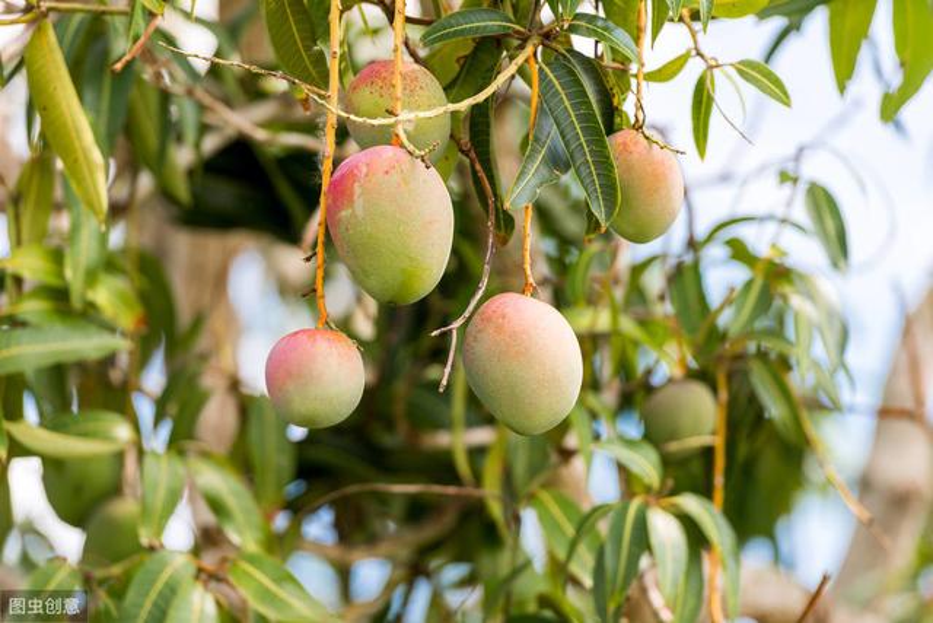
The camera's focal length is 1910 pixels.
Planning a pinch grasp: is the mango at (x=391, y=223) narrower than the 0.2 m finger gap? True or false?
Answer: true
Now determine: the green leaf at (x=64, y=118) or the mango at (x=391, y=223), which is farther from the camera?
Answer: The green leaf is further away.
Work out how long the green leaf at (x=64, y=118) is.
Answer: close to 0.17 m
